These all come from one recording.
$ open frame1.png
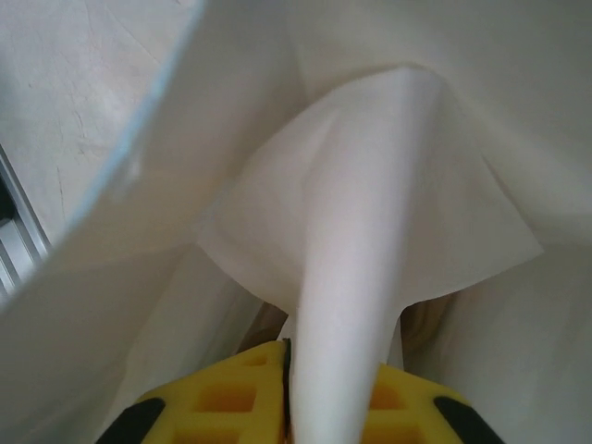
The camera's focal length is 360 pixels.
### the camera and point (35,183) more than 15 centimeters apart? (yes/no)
yes

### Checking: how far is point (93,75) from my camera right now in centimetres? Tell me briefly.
It's 32.8 centimeters away.

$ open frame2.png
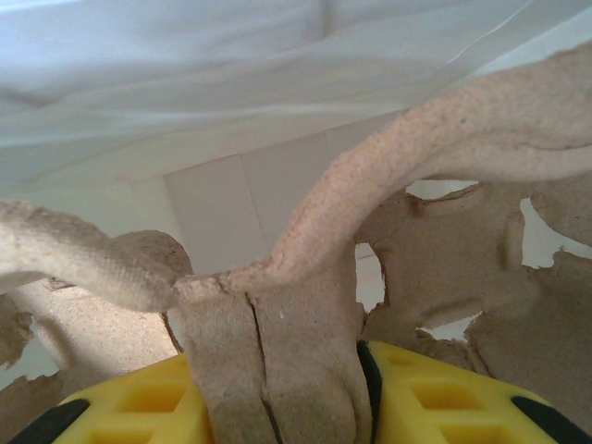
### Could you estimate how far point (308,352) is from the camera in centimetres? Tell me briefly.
6.5 centimeters or so.

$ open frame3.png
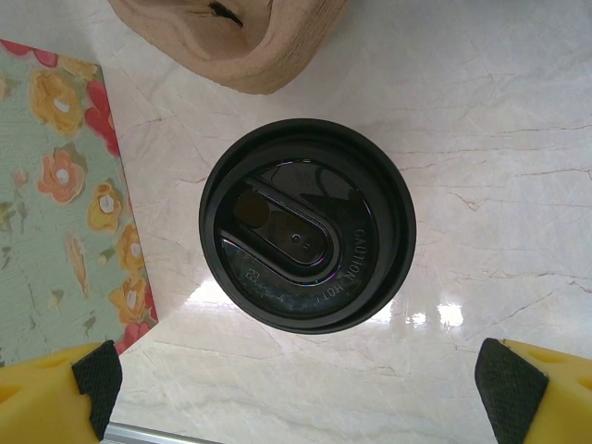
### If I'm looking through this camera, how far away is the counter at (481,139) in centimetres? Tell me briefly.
It's about 22.3 centimeters away.

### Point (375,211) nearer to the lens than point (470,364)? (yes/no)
yes

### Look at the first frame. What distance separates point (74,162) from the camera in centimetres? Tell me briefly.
The camera is 33.0 centimeters from point (74,162).

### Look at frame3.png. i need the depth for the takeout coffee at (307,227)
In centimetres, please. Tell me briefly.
Its depth is about 13.6 centimeters.

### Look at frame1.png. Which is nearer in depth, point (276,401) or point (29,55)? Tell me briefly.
The nearer one is point (276,401).

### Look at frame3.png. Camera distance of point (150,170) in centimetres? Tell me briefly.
27.8 centimeters.

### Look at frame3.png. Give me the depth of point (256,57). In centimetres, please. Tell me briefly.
15.6 centimeters.

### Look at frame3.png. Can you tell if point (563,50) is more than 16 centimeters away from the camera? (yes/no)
yes

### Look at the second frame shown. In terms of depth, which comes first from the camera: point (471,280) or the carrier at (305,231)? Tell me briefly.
I'd say the carrier at (305,231).

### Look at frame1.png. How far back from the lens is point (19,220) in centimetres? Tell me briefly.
About 34.1 centimeters from the camera.

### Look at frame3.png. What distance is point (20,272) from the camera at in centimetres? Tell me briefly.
Approximately 20.0 centimeters.

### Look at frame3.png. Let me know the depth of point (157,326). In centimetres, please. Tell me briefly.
About 31.0 centimeters.

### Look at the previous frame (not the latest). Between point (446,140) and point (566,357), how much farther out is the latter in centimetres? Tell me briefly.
Just about 3.4 centimeters.

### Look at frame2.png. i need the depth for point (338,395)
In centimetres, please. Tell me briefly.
Looks like 6.4 centimeters.

